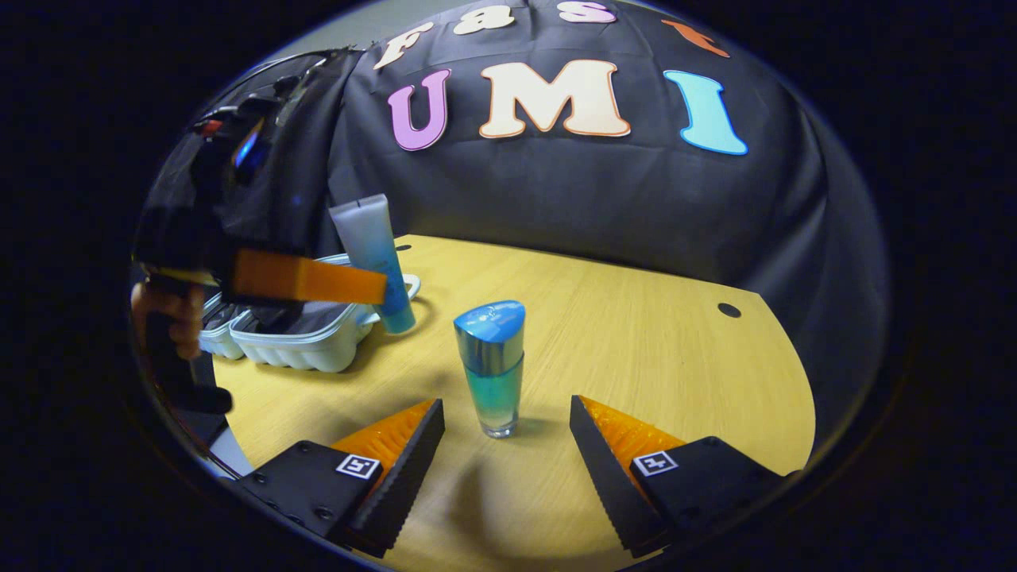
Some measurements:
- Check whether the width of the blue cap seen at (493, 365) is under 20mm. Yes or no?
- no
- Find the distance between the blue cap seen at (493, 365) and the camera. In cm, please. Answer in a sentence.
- The distance from the camera to the blue cap seen at (493, 365) is 14.7cm.
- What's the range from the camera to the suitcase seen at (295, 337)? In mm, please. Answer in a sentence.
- The camera sees the suitcase seen at (295, 337) at a depth of 212mm.
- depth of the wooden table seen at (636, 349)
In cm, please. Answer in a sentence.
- In camera coordinates, the wooden table seen at (636, 349) has a depth of 30.5cm.
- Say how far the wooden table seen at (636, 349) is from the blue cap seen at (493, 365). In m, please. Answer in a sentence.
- A string stretched from the wooden table seen at (636, 349) to the blue cap seen at (493, 365) would measure 0.242m.
